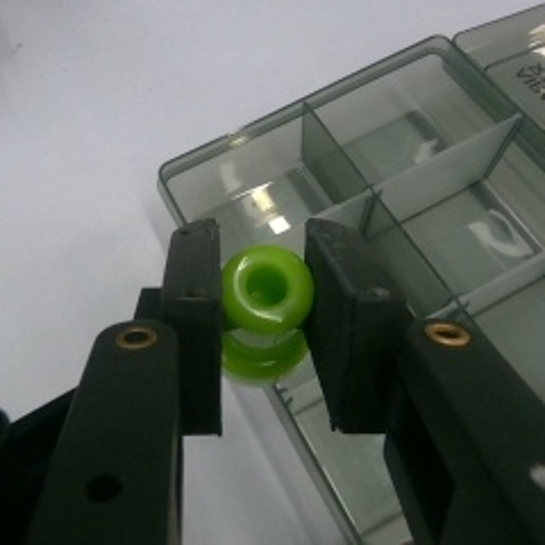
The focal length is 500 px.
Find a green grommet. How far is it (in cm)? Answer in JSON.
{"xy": [264, 278], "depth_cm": 10.0}
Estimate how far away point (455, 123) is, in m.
0.23
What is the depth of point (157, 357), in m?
0.07
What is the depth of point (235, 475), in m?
0.18
